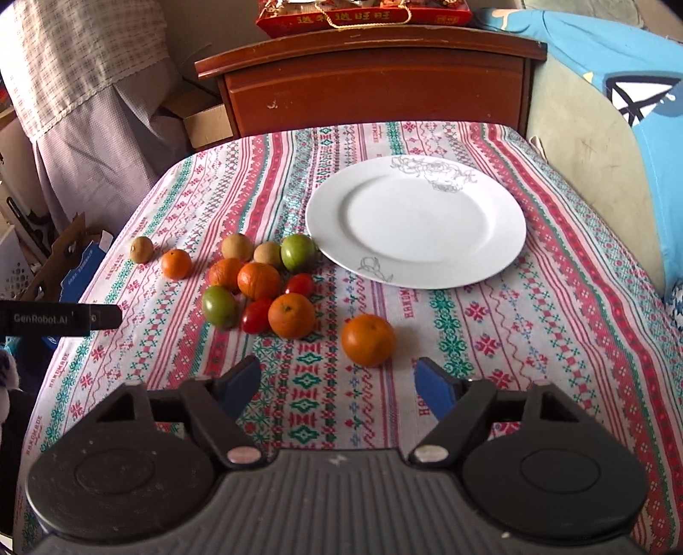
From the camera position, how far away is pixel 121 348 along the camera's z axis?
22.7 cm

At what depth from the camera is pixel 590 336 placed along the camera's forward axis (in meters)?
0.178

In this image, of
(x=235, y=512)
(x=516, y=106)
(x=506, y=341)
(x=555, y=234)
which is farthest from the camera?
(x=516, y=106)

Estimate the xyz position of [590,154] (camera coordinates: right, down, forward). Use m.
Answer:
(0.300, -0.159, 0.264)

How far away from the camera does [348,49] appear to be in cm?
32.2

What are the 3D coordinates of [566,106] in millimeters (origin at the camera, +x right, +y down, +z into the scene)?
(296, -236, 282)

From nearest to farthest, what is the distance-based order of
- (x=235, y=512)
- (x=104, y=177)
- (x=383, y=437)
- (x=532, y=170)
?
1. (x=235, y=512)
2. (x=383, y=437)
3. (x=532, y=170)
4. (x=104, y=177)

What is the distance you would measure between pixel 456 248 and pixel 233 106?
1.237 ft

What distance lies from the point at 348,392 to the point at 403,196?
0.211m

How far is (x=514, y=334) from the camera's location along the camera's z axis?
19.5 centimetres

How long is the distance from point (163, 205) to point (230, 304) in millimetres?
260

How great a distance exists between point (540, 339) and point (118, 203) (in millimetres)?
716

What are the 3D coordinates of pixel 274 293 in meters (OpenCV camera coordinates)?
(-0.048, 0.004, 0.236)

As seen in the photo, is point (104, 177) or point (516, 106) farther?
point (104, 177)

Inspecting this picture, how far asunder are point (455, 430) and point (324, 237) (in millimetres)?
219

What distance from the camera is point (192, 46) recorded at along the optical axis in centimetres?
60.3

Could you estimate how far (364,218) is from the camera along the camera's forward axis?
0.294 meters

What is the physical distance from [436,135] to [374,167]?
0.137m

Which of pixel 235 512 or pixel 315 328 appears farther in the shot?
pixel 315 328

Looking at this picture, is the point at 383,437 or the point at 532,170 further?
the point at 532,170

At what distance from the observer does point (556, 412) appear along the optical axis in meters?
0.068

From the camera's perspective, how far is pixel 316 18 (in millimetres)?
440

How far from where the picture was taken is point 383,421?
0.552 feet
